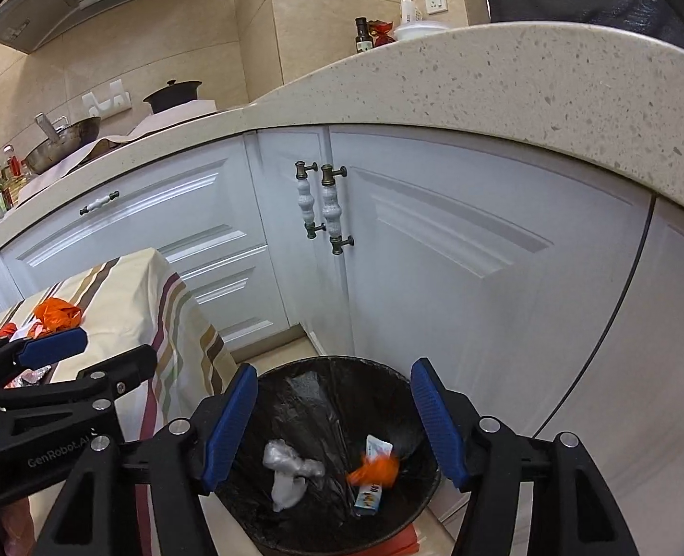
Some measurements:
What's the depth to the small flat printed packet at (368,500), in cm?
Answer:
Roughly 27.8 centimeters.
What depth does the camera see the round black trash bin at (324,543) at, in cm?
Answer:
The round black trash bin at (324,543) sits about 19.8 centimeters away.
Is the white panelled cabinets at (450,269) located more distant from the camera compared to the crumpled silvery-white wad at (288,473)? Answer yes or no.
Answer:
no
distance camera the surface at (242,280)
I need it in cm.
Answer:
The depth is 81.4 centimeters.
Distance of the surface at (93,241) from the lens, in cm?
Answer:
Looks like 53.8 centimeters.
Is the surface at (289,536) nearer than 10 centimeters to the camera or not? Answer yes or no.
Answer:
no
